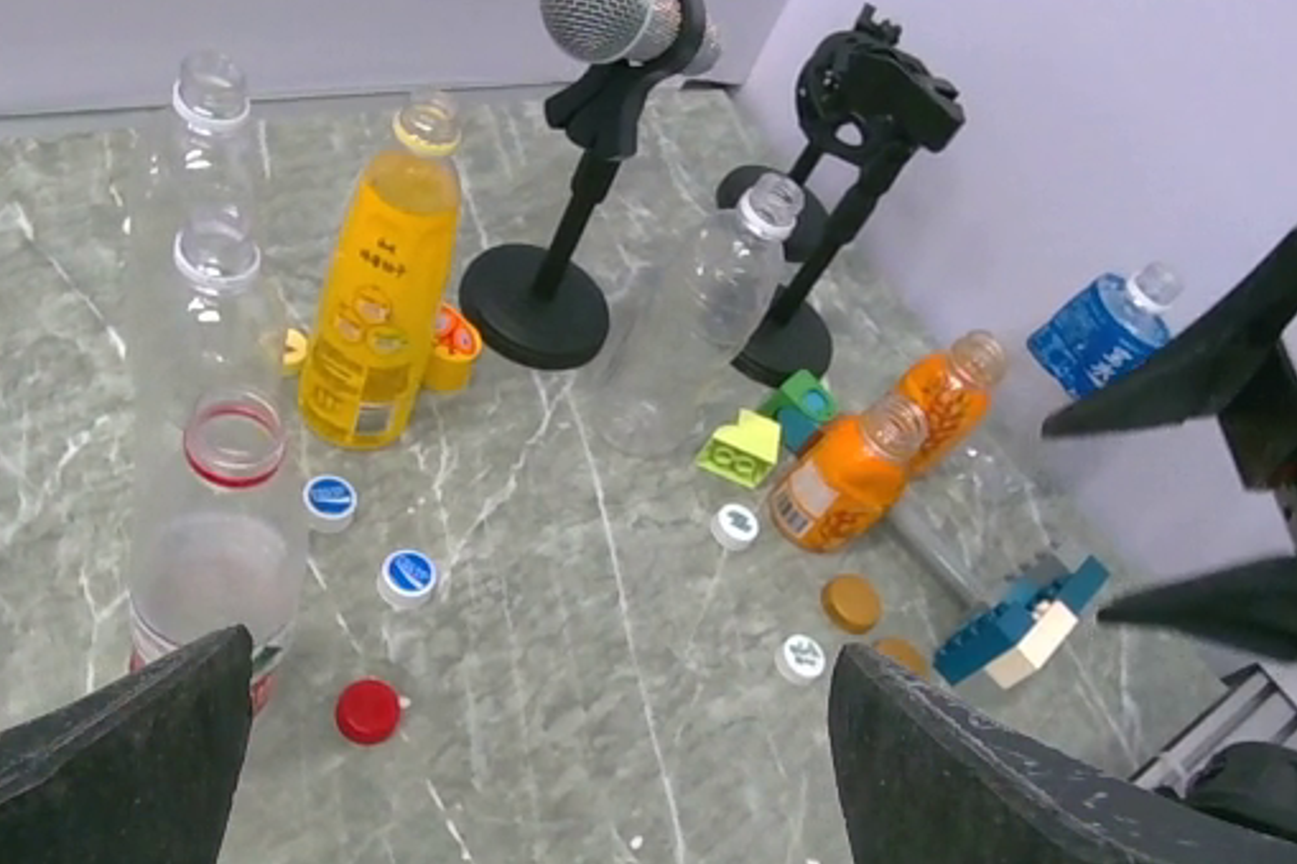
Discarding the one that sits higher in the picture, which of the blue-white cap located at [332, 495] or the red cap located at [370, 709] is kept?
the red cap
If this photo were flipped vertically, top to bottom, would the red cap located at [370, 709] be on the left or right side of the white cap located at [732, 526]?
left
If the white cap located at [732, 526] had been mistakenly moved to exactly where the red cap located at [370, 709] is, which way would it need to go back in the image, right or left?
right
The blue-white cap located at [332, 495] would end up on which side, left or right, if the picture were turned through 180°?
right
